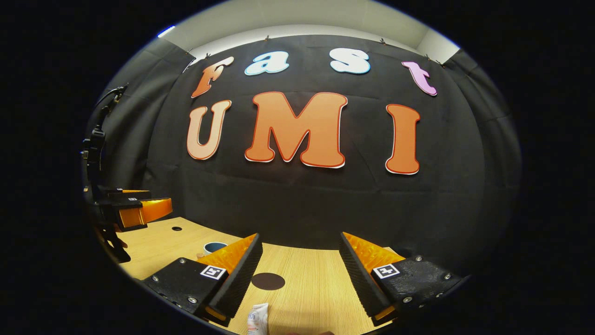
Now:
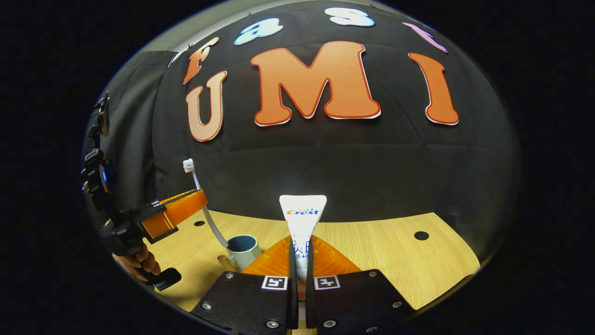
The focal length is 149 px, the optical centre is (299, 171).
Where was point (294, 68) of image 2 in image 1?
[285, 115]
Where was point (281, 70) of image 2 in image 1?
[275, 115]
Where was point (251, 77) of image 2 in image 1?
[250, 114]
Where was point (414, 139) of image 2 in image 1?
[372, 186]
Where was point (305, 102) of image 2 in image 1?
[286, 148]
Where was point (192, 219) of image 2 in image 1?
[169, 223]
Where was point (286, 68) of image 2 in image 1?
[278, 114]
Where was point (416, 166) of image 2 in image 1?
[371, 208]
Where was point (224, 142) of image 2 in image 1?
[215, 165]
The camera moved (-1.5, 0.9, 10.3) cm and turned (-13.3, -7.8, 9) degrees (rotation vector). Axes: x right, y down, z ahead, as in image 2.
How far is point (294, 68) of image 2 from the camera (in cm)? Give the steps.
Same point in image 1: (285, 115)
Lens distortion: too large to triangulate
Estimated depth ~ 33.5 cm
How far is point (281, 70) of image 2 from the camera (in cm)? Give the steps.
Same point in image 1: (275, 115)
Lens distortion: too large to triangulate
Estimated depth ~ 34.8 cm
